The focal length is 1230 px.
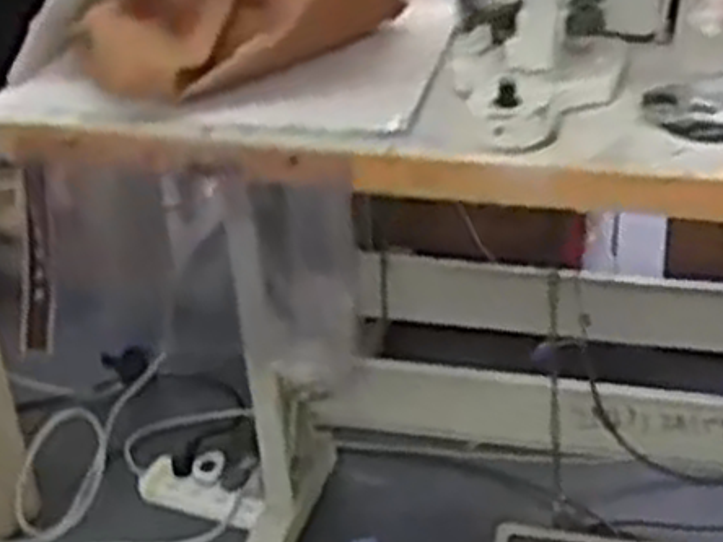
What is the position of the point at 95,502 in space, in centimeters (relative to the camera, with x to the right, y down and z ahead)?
(-37.5, 32.7, 174.1)

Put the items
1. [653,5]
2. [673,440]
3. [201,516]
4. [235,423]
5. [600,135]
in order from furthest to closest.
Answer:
[235,423], [201,516], [673,440], [653,5], [600,135]

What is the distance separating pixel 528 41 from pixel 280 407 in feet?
2.196

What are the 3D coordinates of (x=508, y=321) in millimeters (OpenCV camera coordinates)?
(219, 75, 1814)

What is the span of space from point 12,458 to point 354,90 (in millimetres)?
767

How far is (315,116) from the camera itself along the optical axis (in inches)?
44.21

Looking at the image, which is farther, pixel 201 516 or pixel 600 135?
pixel 201 516

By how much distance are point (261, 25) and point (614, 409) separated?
698 millimetres

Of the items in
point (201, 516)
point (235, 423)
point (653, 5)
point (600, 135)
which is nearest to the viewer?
point (600, 135)

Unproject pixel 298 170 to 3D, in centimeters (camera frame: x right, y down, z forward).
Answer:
(-5.2, -8.4, 104.0)

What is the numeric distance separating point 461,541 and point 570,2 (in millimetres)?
793

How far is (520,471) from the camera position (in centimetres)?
171.9

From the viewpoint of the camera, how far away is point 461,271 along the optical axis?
5.952 ft

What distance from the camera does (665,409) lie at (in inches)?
60.86

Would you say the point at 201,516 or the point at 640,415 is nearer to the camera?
the point at 640,415

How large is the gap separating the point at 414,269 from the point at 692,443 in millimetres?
520

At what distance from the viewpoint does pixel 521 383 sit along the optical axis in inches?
61.06

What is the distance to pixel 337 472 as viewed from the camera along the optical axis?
1.727 metres

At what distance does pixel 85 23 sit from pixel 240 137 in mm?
224

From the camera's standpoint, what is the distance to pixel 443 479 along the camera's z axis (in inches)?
67.64

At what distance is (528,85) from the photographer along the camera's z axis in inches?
41.09

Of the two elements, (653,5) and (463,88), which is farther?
(653,5)

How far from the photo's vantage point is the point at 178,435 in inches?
74.30
